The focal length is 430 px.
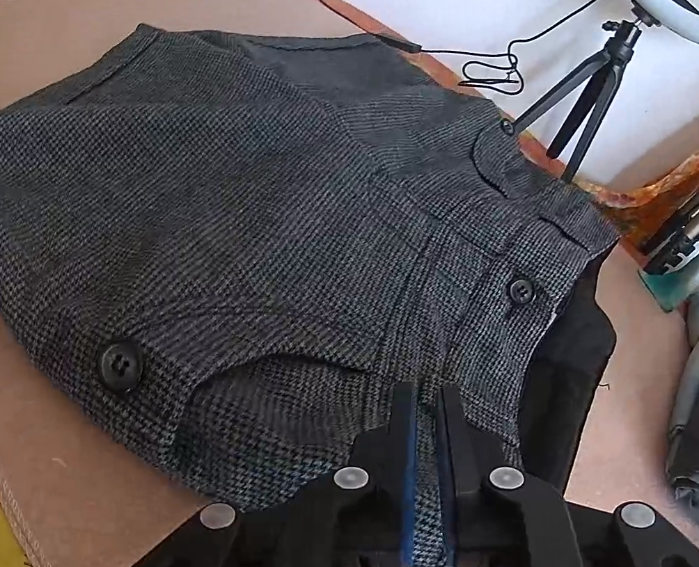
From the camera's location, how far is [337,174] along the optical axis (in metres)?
0.24

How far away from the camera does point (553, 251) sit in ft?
0.80

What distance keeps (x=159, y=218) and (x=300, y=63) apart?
21.0 cm

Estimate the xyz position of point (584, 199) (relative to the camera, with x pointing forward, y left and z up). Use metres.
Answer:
(0.342, -0.212, 0.078)

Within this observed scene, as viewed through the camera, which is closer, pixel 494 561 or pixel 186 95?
pixel 494 561

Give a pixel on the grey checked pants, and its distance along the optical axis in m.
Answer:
(248, 216), 0.198 m

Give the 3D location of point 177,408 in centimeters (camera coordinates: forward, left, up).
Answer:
(11.8, 5.3, -3.7)

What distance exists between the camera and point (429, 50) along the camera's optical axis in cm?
56.8

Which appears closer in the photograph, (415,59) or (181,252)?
(181,252)

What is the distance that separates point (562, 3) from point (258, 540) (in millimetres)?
592

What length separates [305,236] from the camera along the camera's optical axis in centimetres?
20.7

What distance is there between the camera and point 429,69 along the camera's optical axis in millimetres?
495

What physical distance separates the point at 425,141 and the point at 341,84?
8.2 centimetres

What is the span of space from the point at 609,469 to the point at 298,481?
0.618 feet

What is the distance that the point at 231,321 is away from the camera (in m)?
0.15

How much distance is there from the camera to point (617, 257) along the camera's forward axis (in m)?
0.37

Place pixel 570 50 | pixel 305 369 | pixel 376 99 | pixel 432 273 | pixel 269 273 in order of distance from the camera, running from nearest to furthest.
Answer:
pixel 305 369, pixel 269 273, pixel 432 273, pixel 376 99, pixel 570 50

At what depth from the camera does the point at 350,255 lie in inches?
8.42
